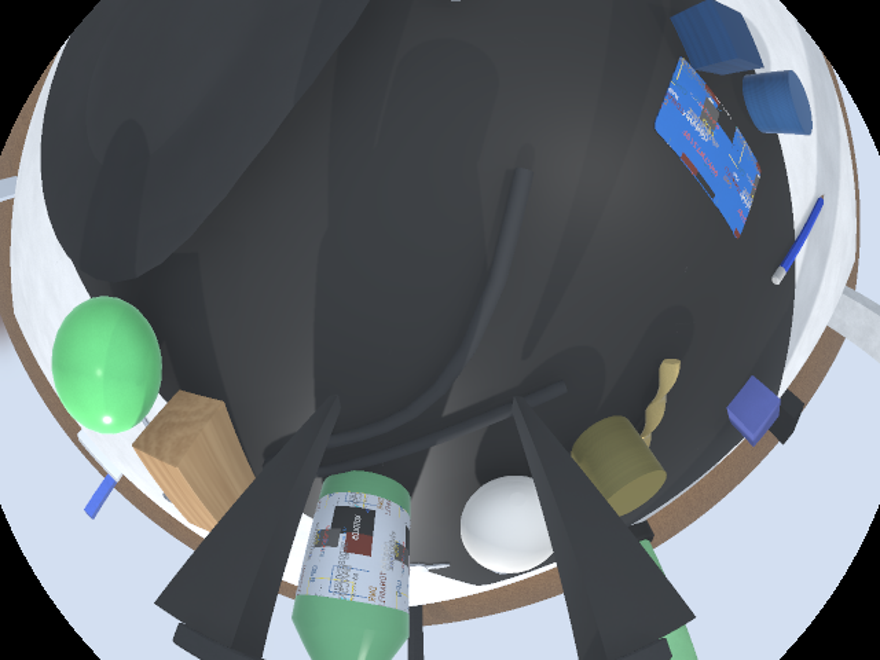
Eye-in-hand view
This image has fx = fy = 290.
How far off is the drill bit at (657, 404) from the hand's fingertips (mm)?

The straight-line distance between the gripper tips and the drill bit at (657, 404) is 128 mm.

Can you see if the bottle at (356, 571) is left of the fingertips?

yes

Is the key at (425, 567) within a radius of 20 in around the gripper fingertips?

yes

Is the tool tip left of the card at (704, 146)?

yes

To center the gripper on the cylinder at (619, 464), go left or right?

The cylinder at (619, 464) is positioned to the gripper's right.

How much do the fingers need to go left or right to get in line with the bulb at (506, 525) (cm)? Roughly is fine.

The side-to-side move that centers the gripper on the bulb at (506, 525) is 4 cm right.

